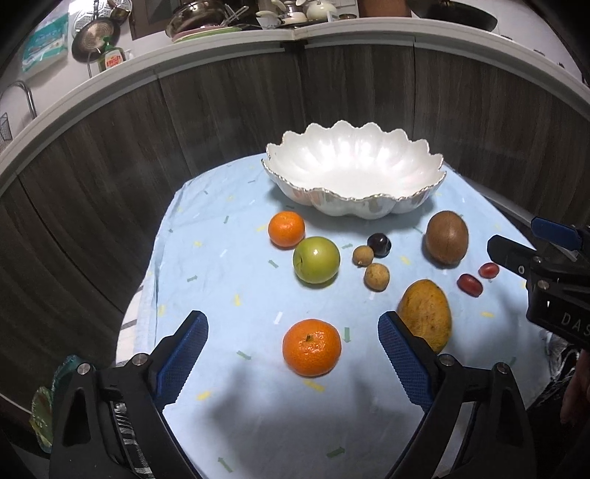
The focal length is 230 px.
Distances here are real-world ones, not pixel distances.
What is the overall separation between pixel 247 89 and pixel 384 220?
517 millimetres

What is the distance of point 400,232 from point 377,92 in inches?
17.36

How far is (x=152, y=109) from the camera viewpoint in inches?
14.31

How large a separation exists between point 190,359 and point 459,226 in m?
0.26

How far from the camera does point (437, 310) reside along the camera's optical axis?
0.15 metres

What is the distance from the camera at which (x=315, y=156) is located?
40.3cm

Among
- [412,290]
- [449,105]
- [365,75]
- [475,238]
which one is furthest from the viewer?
[365,75]

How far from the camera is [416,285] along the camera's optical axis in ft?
0.58

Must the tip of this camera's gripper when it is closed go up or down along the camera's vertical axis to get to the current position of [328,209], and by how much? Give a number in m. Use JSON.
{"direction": "up", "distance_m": 0.083}

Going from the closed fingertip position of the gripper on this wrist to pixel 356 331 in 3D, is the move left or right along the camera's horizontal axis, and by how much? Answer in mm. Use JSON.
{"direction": "right", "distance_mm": 58}

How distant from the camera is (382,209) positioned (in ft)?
0.77

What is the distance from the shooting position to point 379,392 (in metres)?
0.14

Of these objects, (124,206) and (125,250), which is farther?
(125,250)

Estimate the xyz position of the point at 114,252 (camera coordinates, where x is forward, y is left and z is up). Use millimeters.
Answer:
(446, 453, -5)

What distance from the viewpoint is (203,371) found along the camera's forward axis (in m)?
0.17

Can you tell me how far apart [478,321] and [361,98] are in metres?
0.60

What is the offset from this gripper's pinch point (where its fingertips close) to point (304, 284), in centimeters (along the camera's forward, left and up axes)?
(10.4, -1.3, -0.1)

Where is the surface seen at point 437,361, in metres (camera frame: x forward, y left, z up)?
(0.064, -0.054, -0.041)

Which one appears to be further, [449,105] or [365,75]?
[365,75]

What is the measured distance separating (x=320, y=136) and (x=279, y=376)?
0.41 metres

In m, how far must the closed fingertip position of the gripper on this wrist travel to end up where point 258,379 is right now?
0.09

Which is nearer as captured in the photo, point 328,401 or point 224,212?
point 328,401

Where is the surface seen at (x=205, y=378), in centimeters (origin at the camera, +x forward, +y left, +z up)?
(17.0, 7.9, -11.6)

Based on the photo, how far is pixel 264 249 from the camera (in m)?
0.28

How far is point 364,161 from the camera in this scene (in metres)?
0.40

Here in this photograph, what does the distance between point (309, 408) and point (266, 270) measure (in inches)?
6.04

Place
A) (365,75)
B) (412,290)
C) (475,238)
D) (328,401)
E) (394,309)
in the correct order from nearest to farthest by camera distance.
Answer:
(328,401) → (412,290) → (394,309) → (475,238) → (365,75)
